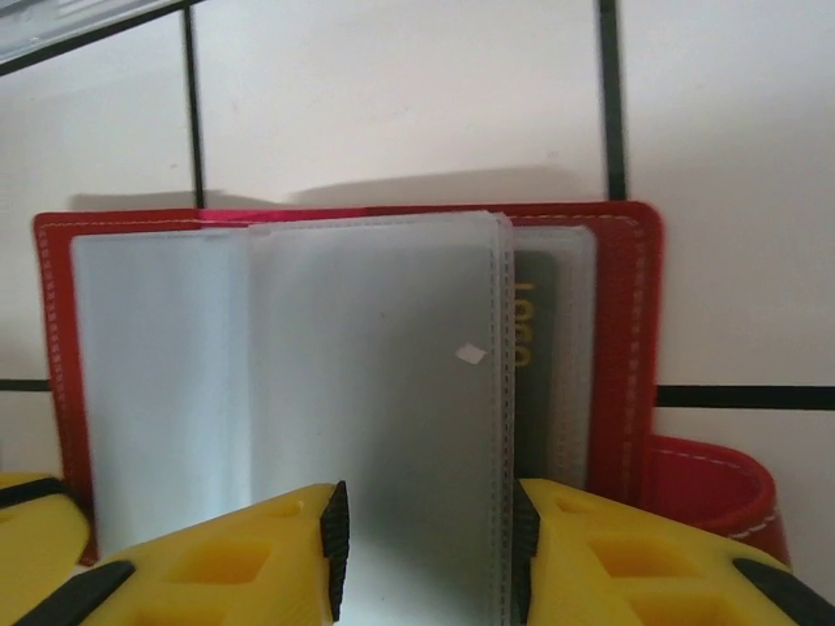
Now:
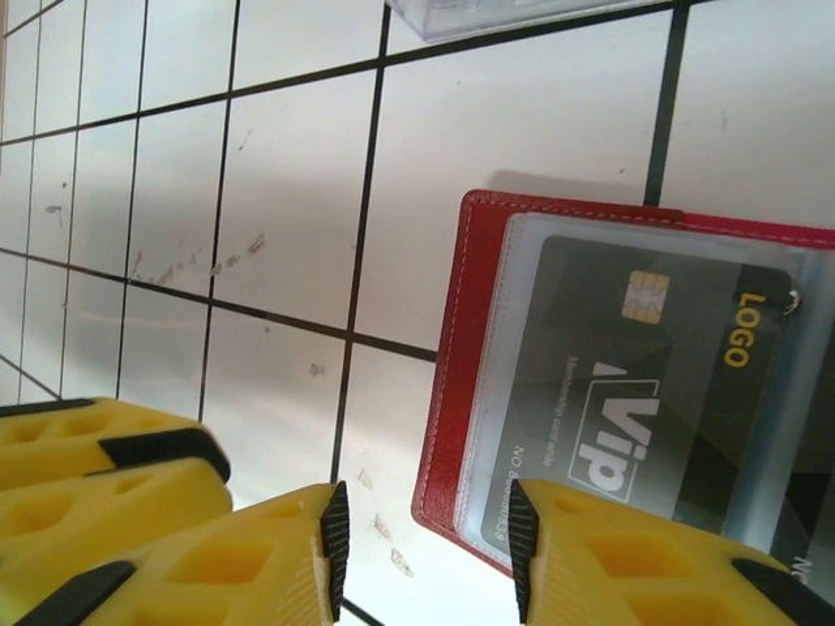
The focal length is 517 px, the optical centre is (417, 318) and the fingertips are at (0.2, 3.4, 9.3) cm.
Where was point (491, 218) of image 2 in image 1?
[62, 241]
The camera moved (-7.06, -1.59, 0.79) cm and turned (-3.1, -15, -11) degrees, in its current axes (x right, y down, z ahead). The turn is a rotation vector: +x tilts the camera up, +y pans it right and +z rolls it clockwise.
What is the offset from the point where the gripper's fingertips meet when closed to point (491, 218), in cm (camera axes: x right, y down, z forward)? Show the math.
Same point in image 1: (62, 241)
Lens distortion: small
With the camera's turn undone = (62, 241) rotated by (3.1, 15, 11) degrees = (251, 176)
Disparity in x = 251 − 491 = -240 px
Pixels from centre = 251 − 417 = -166 px
Depth = (focal length × move right − pixels from centre × move ahead) / disparity = (517 × (-7.06) − (-166) × 0.79) / (-240) = (-3650.02 − (-131.14)) / (-240) = -3518.88 / (-240) = 14.7 cm
Right of the camera = (x − centre x) × depth / focal length = (491 − 417) × 14.7 / 517 = 2.1 cm
Down from the camera = (y − centre y) × depth / focal length = (218 − 318) × 14.7 / 517 = -2.8 cm
Offset = (right, down, depth) − fingertips = (2.1, -2.8, 14.7) − (0.2, 3.4, 9.3) = (1.9, -6.2, 5.4) cm
Between the fingers? no
